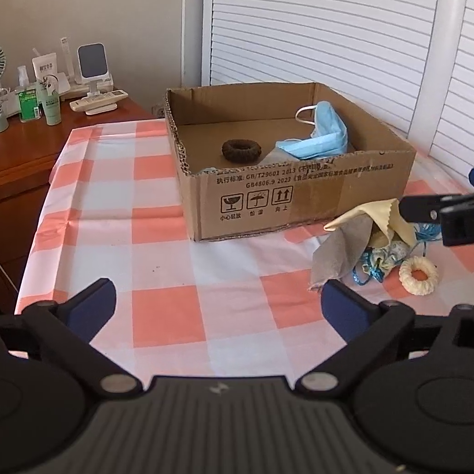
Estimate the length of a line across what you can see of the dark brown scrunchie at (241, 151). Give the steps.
Physical size ≈ 4.7 cm
Edge pixels: (221, 151), (261, 151)
Apparent size = 261 - 221 = 40 px
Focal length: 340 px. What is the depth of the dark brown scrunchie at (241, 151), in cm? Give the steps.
Distance from the camera = focal length × physical size / apparent size = 340 × 4.7 / 40 = 40.0 cm
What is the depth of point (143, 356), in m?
0.22
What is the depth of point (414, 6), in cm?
45.7
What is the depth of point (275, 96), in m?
0.51
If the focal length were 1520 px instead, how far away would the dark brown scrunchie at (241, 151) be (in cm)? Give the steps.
Distance from the camera = focal length × physical size / apparent size = 1520 × 4.7 / 40 = 178.6 cm
